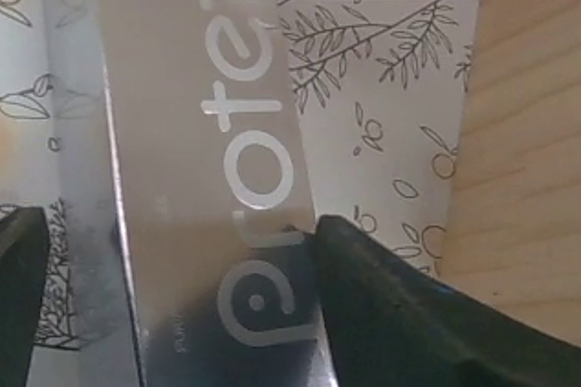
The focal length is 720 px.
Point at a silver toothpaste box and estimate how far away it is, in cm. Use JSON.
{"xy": [186, 184], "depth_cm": 14.2}
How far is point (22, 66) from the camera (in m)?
0.176
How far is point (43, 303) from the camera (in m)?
0.162
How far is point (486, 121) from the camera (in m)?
0.215
